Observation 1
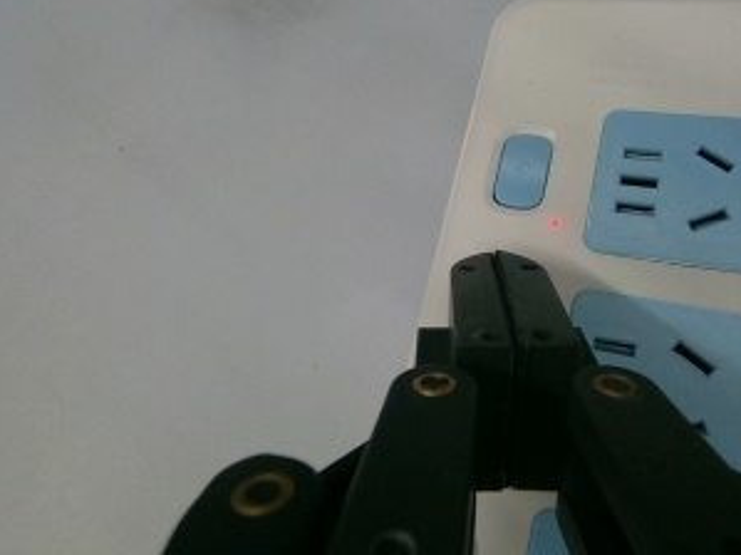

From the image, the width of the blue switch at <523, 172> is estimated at 1.0 centimetres.
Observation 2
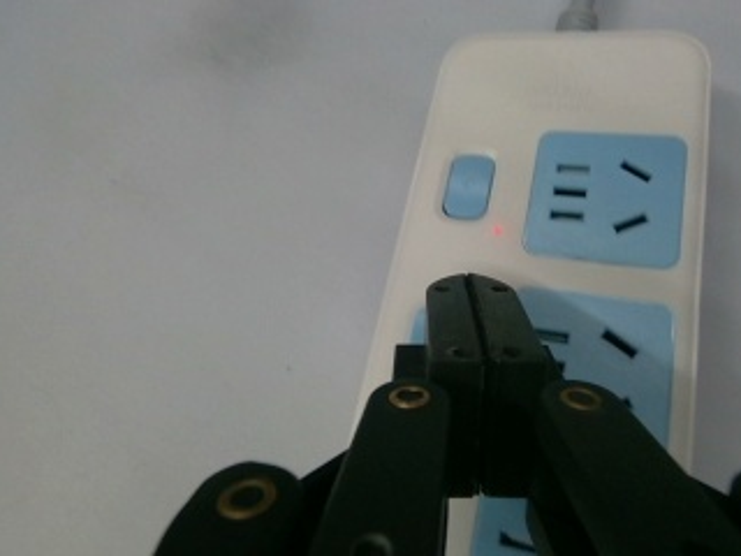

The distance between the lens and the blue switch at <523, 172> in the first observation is 12.0 centimetres.
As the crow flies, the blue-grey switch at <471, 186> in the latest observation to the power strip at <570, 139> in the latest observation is 2.7 centimetres.
